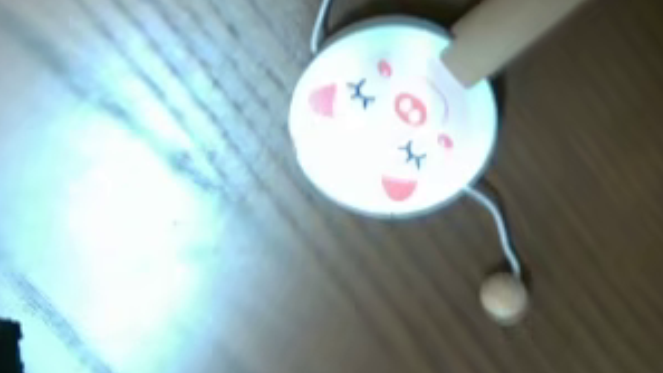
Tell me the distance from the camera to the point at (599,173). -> 18.9 centimetres
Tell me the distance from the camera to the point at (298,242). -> 20.0 centimetres
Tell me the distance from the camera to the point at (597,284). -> 20.2 centimetres
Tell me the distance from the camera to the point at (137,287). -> 20.8 centimetres
